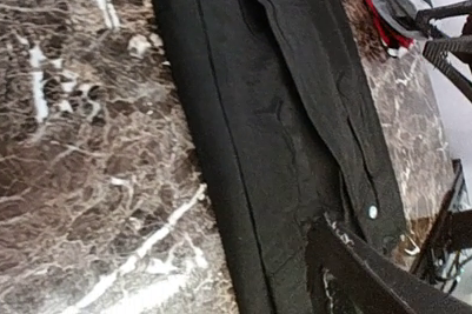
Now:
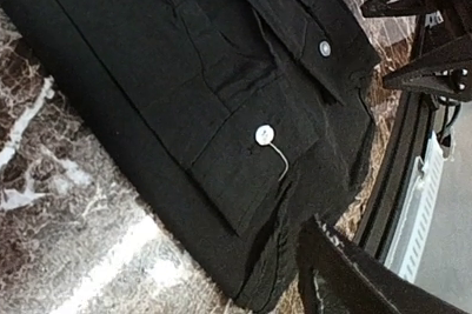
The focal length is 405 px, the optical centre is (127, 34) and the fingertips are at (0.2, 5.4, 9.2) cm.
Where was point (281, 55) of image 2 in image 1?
[347, 210]
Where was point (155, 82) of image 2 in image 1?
[269, 207]
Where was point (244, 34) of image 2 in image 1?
[328, 188]
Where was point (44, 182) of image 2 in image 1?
[179, 260]
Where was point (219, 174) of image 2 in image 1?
[286, 285]
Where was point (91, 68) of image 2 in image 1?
[236, 186]
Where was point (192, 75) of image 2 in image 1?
[290, 209]
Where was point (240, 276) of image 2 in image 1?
out of view
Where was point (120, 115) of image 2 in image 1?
[243, 226]
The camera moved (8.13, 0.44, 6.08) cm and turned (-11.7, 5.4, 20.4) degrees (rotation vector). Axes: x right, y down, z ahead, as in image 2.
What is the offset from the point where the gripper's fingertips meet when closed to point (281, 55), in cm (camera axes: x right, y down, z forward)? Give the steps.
Match in image 1: (347, 210)
Lens distortion: too large to triangulate
Depth ≈ 25.6 cm
Right of the camera ≈ 10.3 cm
Down from the camera ≈ 1.4 cm
From the fingertips = (right, down, depth) − fingertips = (10.3, 1.4, 25.6) − (0.2, 5.4, 9.2) = (10.1, -4.0, 16.4) cm
Would the fingertips close on that exact spot? no
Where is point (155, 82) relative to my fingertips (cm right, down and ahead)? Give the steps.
Match in image 1: (269, 207)
Lens distortion: too large to triangulate
Depth ≈ 20.0 cm
Right of the camera = (x − centre x) × depth / focal length = (155 − 127) × 20.0 / 405 = 1.4 cm
Down from the camera = (y − centre y) × depth / focal length = (82 − 34) × 20.0 / 405 = 2.4 cm
From the fingertips = (right, down, depth) − fingertips = (1.4, 2.4, 20.0) − (0.2, 5.4, 9.2) = (1.2, -3.0, 10.8) cm
Would the fingertips close on that exact spot? no
